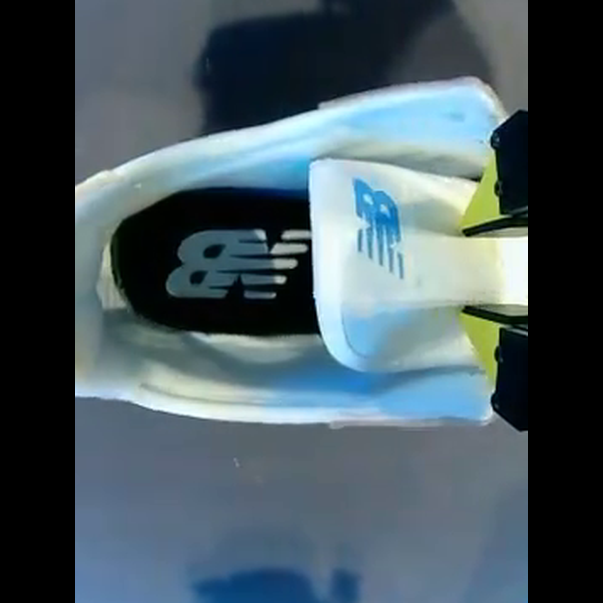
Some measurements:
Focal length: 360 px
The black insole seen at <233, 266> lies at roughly 0.136 meters from the camera.
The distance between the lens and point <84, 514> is 0.190 meters.
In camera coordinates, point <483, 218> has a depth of 0.089 meters.
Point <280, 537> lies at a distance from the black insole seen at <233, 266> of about 0.191 meters.
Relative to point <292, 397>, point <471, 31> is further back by 0.064 meters.
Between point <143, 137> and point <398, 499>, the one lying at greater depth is point <398, 499>.
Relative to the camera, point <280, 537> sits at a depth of 0.207 meters.
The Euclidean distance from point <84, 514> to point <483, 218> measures 0.295 meters.
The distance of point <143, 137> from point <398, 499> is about 0.272 meters.
